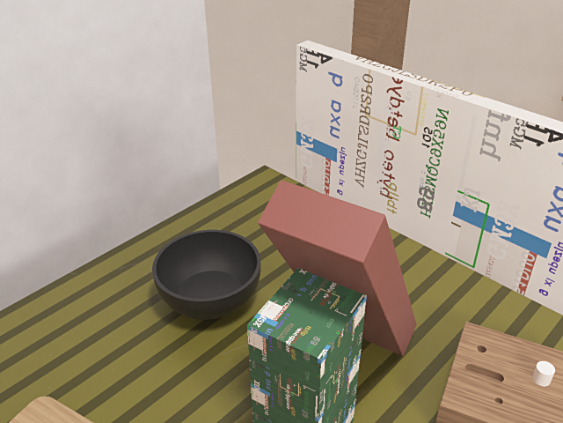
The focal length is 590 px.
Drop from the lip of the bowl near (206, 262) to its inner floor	1.4 in
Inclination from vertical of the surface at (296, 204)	59°
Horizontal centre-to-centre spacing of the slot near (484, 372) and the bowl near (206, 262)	9.4 in
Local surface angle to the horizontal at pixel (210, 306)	87°
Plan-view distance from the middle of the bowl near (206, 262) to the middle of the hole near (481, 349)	9.2 in
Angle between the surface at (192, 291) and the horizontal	0°
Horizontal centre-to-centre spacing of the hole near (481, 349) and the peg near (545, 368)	1.8 in
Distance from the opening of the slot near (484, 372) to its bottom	0.3 in
